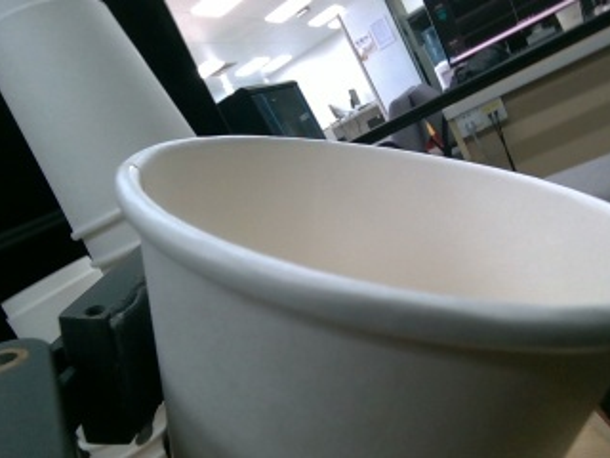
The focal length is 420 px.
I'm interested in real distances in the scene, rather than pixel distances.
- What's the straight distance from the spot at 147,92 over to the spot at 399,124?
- 1.09 m
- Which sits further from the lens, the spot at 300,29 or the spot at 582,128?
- The spot at 300,29
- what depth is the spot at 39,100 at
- 0.20 m
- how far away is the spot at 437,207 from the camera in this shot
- 0.11 m
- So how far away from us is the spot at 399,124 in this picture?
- 1.21 m
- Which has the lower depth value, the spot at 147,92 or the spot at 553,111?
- The spot at 147,92
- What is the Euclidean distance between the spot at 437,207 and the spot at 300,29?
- 4.63 m
